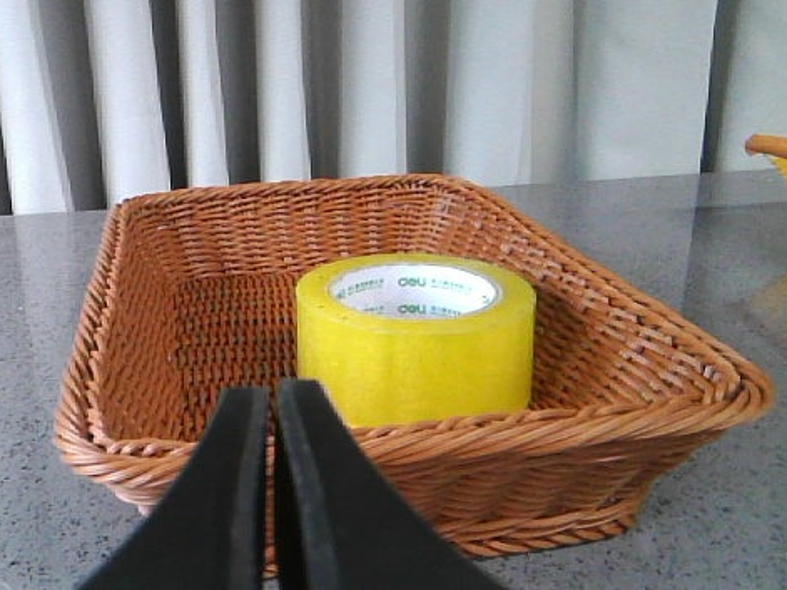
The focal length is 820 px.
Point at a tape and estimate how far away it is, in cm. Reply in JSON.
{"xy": [411, 336], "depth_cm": 33.6}
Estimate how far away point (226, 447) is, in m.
0.094
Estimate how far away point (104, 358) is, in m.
0.316
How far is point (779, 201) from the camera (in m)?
0.721
